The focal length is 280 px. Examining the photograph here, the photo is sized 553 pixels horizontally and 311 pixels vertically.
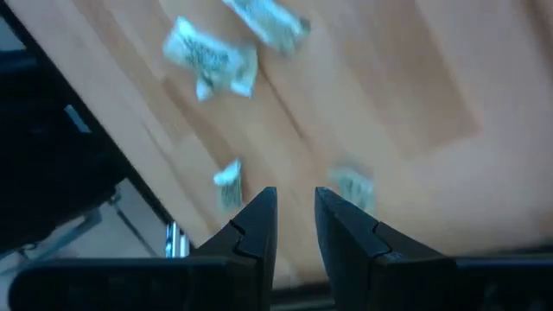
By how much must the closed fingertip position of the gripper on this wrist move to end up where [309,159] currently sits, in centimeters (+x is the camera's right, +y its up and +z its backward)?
(1.4, 1.4, -9.3)

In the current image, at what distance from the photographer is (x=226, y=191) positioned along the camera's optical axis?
0.231m

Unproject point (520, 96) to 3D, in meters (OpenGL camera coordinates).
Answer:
(0.124, 0.029, -0.141)

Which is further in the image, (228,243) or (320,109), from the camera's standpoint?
(320,109)

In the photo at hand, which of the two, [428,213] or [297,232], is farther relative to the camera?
[297,232]

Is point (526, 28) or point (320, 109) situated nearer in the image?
point (526, 28)

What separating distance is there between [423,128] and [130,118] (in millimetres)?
239

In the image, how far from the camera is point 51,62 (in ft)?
0.868

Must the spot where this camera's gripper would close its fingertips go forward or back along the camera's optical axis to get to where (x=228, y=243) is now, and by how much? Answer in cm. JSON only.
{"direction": "back", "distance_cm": 4.5}

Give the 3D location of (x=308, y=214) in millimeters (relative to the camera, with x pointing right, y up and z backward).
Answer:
(27, -48, -224)

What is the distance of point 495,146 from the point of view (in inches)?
6.06

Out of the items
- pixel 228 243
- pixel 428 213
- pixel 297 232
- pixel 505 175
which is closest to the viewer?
pixel 228 243

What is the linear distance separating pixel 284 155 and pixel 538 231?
16.1 centimetres

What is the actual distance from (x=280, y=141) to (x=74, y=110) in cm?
22.3

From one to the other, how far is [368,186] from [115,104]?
0.753 feet

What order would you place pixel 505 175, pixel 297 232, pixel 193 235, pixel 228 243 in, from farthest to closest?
1. pixel 193 235
2. pixel 297 232
3. pixel 505 175
4. pixel 228 243

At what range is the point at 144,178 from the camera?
0.938 ft

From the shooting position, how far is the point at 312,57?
0.564ft

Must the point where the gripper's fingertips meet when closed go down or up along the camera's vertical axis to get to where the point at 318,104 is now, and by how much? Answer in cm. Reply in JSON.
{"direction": "up", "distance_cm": 5.1}

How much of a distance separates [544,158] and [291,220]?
0.164 m

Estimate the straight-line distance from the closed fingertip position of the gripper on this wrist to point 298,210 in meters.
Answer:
0.120

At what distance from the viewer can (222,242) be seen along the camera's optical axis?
0.065 meters

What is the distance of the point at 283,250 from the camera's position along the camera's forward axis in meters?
0.253

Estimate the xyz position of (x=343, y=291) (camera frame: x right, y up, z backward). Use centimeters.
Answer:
(1.9, -3.9, -7.9)

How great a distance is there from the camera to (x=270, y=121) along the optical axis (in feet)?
0.663

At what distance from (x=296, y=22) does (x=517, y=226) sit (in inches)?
7.06

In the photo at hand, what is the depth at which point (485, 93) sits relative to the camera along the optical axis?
14.6cm
